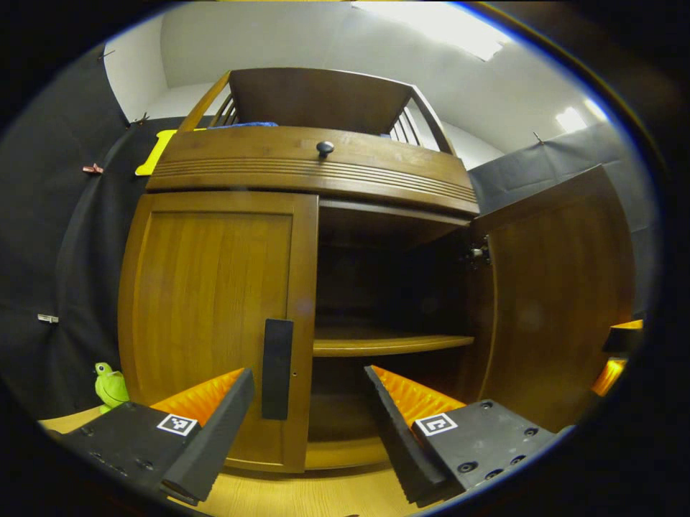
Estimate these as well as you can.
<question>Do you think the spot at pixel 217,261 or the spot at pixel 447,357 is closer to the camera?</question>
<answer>The spot at pixel 217,261.</answer>
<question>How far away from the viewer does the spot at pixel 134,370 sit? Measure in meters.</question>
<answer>0.175 meters.</answer>
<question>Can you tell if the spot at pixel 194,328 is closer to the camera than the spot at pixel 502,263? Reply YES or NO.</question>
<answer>YES.</answer>
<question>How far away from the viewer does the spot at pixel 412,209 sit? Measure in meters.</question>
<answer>0.336 meters.</answer>
